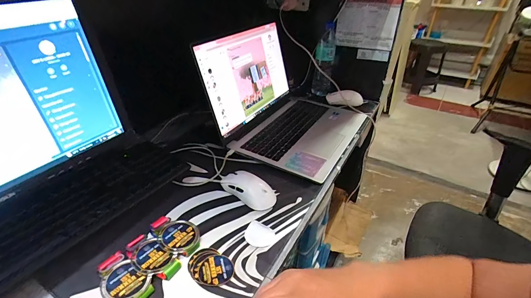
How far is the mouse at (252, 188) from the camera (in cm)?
55.1
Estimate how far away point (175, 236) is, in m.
0.451
